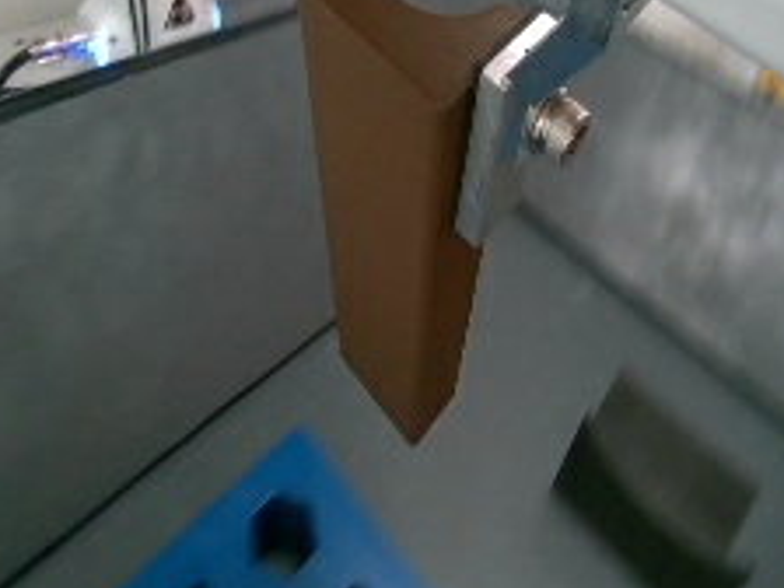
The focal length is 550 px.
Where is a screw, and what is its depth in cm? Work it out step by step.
Pixel: (558, 127)
Opposite edges: (530, 113), (583, 139)
Apparent size = sqrt((583 - 530)^2 + (139 - 113)^2) = 59 px
True size: about 1.1 cm
Depth = focal length * true size / apparent size = 550 * 1.1 / 59 = 10.3 cm
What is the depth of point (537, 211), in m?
0.65
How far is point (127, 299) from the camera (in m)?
0.40
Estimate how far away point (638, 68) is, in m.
0.63
